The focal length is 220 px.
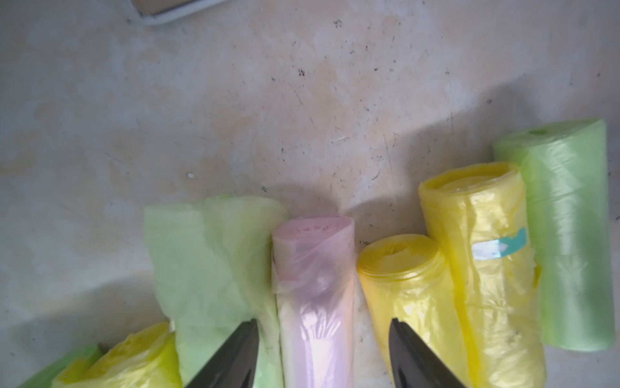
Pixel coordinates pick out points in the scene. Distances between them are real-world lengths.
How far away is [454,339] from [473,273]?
39mm

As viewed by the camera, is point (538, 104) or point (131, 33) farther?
point (538, 104)

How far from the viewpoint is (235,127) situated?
0.130 metres

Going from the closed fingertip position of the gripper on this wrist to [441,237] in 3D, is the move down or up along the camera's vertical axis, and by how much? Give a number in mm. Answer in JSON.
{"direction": "up", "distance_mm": 34}

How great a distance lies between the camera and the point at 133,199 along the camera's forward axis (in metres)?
0.132

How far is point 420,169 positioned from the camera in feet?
0.476

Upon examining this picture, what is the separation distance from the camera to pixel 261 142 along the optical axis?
133mm

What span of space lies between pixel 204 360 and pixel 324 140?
0.127 meters

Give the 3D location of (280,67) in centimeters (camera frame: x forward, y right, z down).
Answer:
(12.6, -2.1, -7.5)

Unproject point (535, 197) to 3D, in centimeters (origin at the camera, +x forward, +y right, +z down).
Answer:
(11.2, 11.2, -0.4)

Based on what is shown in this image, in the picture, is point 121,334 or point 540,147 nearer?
point 540,147

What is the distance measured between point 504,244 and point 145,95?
8.04 inches

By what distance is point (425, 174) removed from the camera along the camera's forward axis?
0.479 feet

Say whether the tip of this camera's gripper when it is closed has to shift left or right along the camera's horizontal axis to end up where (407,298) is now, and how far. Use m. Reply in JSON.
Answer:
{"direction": "right", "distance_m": 0.046}

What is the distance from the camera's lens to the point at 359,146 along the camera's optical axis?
0.454 feet

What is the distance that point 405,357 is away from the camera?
7.5 centimetres

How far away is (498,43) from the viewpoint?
0.442 feet

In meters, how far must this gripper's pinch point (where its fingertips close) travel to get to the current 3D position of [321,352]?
0.029

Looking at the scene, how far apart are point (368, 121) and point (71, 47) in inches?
6.53

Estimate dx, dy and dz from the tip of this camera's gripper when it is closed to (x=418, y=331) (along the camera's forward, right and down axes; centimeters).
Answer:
(2.0, 5.3, 1.2)

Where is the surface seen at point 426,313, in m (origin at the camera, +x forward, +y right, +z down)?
(0.114, 0.057, 0.053)

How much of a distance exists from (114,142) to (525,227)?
227mm

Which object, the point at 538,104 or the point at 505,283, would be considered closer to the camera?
the point at 505,283

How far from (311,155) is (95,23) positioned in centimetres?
13.0

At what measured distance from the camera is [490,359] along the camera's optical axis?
124 mm
